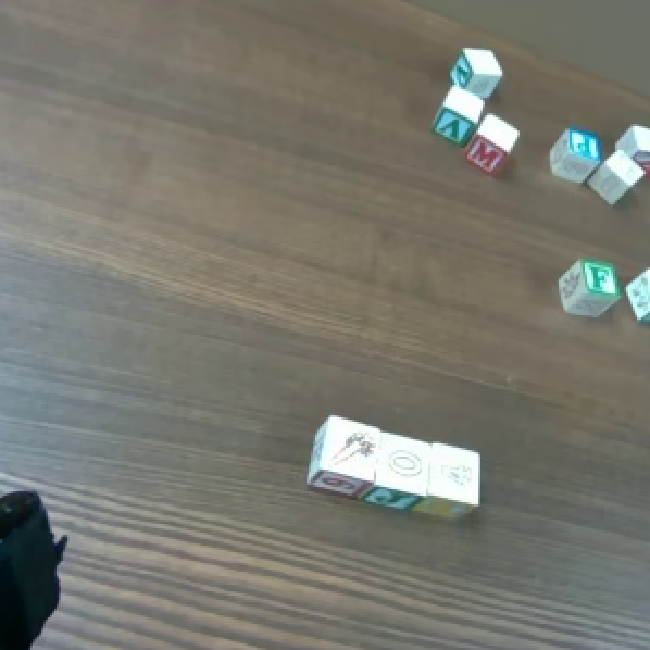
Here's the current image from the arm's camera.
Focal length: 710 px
the small pale cube @ [344, 440] how wide
A rough figure will do. Spell it out.
Three centimetres
What's the camera's distance to the small pale cube @ [344, 440]? A rough figure will do. Spell it out.
Thirty-seven centimetres
